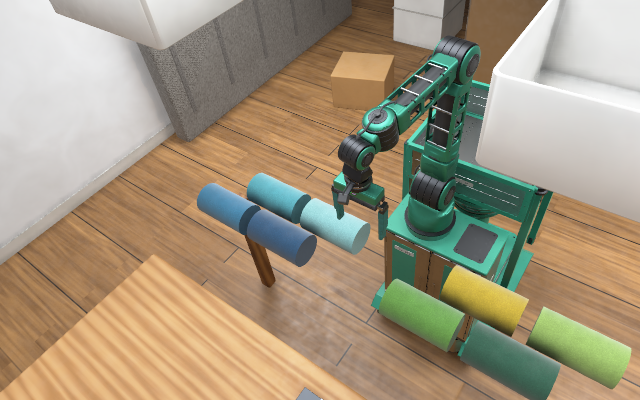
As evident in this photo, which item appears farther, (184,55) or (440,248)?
(184,55)

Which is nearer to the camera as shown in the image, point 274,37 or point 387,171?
point 387,171

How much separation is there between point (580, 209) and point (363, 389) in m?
1.62

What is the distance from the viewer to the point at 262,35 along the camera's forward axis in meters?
3.54

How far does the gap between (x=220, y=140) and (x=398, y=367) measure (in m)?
2.07

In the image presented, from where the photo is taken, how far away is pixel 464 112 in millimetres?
1318

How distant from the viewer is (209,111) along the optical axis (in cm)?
340.7

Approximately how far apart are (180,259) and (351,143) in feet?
6.22

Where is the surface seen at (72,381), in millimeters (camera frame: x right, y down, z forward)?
(-786, 576, 1442)

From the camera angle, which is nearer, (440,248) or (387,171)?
(440,248)

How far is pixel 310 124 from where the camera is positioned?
337.5 centimetres

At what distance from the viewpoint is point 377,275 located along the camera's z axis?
8.021 ft

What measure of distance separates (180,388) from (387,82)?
8.330 ft

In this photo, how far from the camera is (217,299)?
1.59 m

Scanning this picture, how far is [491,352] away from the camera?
1.19 m

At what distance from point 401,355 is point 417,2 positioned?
280.3cm

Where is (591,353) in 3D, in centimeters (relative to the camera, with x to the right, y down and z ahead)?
(69.6, 39.4, 116.5)

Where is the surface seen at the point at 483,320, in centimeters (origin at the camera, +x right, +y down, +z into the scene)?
(47.3, 34.9, 131.4)

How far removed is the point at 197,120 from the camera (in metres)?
3.34

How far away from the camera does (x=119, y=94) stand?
9.830 feet

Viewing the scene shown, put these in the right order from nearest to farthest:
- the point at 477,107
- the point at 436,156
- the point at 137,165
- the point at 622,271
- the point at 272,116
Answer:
the point at 436,156, the point at 477,107, the point at 622,271, the point at 137,165, the point at 272,116

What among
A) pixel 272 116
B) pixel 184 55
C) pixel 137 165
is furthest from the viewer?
pixel 272 116

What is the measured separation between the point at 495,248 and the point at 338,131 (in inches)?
74.95
